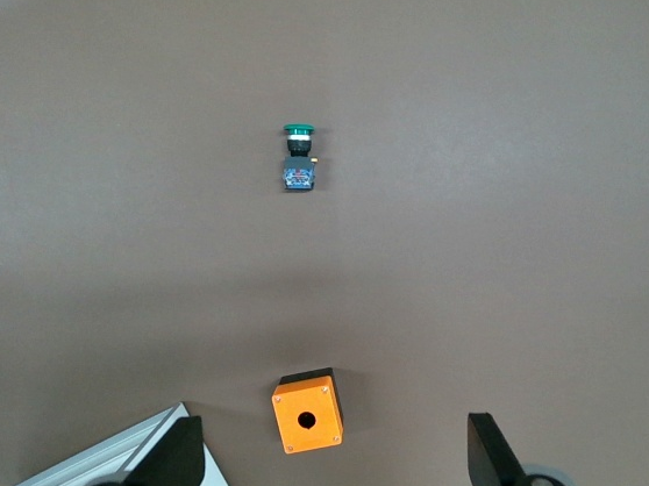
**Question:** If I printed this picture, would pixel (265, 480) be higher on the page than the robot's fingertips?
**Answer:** no

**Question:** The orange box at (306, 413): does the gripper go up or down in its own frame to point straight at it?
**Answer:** down

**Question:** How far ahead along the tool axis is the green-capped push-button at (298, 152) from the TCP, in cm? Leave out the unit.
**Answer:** 41.1

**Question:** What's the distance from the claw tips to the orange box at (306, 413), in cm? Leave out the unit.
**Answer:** 42.6

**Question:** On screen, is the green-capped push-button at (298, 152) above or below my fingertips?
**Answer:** above

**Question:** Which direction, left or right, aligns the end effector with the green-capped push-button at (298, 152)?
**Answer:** left

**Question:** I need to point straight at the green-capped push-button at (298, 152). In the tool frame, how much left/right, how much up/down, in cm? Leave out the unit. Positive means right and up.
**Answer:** (-6.8, 14.4)

